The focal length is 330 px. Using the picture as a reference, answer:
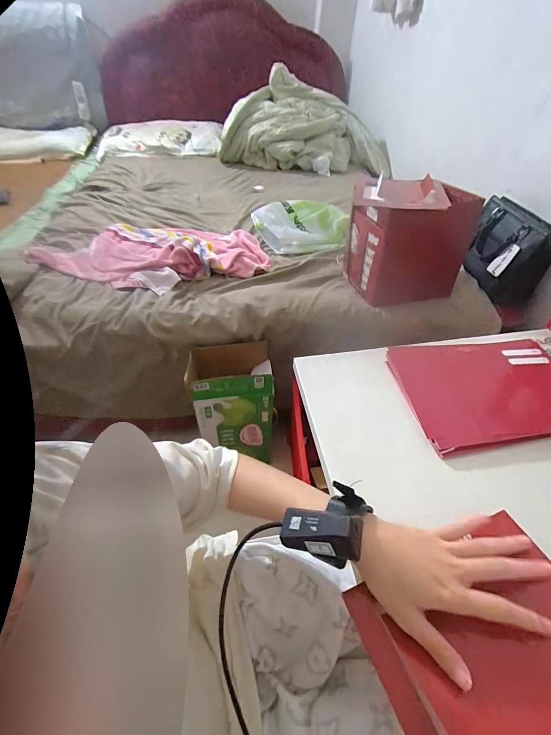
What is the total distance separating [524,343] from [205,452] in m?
0.56

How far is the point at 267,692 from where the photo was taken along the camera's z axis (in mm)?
386

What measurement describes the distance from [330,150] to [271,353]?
123.8 cm

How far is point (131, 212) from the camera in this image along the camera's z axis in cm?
127.0

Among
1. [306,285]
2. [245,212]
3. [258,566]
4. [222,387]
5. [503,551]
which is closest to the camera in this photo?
[503,551]

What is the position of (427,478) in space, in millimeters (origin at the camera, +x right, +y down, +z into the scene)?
(187, 137, 406)

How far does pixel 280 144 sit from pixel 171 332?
1.30 meters

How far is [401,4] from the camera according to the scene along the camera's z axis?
1.32 m

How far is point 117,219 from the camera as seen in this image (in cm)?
120.6

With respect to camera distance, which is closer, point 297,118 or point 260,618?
point 260,618

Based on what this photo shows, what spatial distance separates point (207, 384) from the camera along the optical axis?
27.89 inches

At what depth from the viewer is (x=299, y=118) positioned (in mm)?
1583

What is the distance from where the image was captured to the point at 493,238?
3.036ft

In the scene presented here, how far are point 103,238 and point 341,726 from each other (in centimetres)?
116.3

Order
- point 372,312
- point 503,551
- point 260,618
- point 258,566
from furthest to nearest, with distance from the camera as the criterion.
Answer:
point 372,312 > point 258,566 > point 260,618 > point 503,551

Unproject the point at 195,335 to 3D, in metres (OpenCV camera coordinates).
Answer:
(-0.192, -0.076, 0.788)

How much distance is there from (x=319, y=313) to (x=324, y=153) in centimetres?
115.8

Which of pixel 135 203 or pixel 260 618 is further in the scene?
pixel 135 203

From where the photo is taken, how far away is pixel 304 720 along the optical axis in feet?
1.10

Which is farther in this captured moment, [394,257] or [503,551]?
[394,257]

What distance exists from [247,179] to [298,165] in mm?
279

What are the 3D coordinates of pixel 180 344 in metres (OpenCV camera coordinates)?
(-0.229, -0.054, 0.791)

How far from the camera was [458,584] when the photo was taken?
10.84 inches
